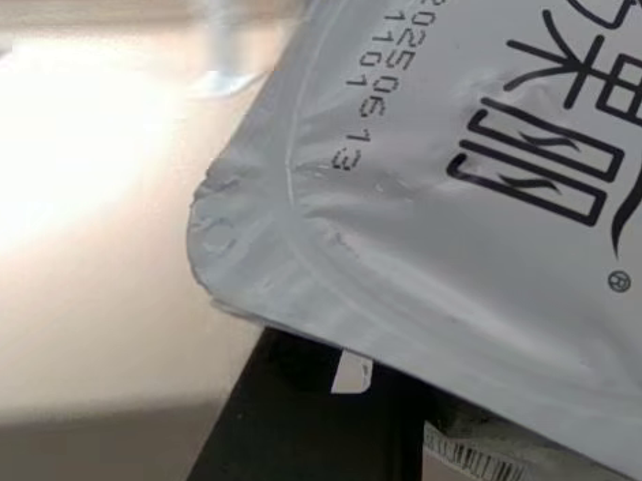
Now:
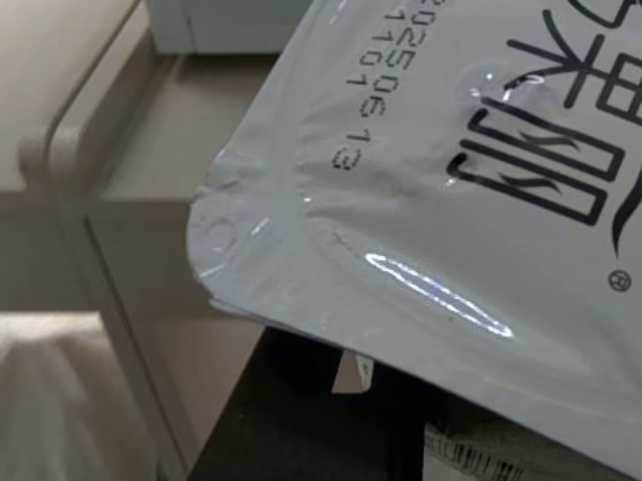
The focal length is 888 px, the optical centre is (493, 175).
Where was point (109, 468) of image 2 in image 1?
out of view
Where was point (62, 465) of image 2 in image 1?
out of view
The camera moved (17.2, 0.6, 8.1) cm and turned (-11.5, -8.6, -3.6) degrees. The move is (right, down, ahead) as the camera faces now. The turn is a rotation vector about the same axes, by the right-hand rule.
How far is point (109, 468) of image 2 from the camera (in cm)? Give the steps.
Same point in image 1: out of view, so can't triangulate
Depth ≈ 76.1 cm
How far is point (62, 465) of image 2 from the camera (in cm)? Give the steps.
Same point in image 1: out of view, so can't triangulate
Depth ≈ 74.4 cm
